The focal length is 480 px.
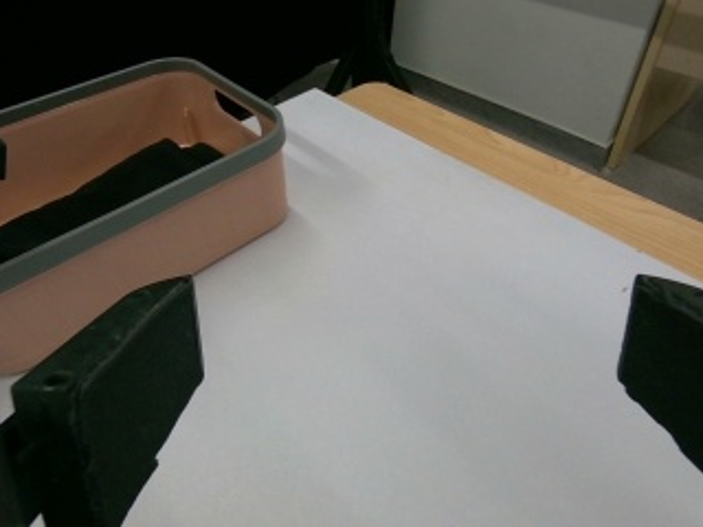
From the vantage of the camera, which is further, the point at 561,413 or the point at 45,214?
the point at 45,214

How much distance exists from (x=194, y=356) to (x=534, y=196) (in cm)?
41.9

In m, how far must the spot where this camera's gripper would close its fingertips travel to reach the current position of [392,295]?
0.238

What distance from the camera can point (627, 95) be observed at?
1285mm

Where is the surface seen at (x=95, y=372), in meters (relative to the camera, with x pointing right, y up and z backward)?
(-0.033, -0.014, -0.063)

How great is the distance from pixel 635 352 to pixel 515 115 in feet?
5.337

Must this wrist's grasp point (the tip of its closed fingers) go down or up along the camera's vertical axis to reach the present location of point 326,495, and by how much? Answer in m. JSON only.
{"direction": "down", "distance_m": 0.118}

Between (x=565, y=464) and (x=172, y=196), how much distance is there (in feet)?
0.935

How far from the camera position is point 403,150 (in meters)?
0.479

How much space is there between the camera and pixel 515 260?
0.364 metres

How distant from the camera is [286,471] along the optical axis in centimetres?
26.6

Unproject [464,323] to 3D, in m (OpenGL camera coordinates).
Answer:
(0.078, -0.042, -0.326)

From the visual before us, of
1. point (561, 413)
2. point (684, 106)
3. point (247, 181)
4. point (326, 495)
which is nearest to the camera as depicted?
point (326, 495)

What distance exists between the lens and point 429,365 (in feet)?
1.002

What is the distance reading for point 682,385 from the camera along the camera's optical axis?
76 mm

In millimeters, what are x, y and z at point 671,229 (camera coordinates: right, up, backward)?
(278, 30, -404)

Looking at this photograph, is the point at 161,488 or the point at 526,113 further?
the point at 526,113

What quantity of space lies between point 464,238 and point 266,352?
0.180 m

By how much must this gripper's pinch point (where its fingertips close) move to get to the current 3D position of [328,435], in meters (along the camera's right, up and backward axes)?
(-0.026, -0.094, -0.166)

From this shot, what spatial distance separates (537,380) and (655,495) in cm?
8.2

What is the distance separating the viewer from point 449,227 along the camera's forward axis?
0.396 m

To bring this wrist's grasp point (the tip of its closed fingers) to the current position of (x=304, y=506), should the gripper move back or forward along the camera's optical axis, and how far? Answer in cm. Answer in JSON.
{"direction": "forward", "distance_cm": 14.0}

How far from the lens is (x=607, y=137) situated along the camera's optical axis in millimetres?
1378

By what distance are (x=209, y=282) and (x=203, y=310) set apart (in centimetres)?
2.8

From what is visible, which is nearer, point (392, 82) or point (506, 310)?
point (506, 310)

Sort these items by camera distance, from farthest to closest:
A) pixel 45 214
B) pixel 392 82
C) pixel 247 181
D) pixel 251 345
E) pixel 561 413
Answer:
pixel 392 82
pixel 45 214
pixel 247 181
pixel 251 345
pixel 561 413

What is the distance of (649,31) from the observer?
3.786 ft
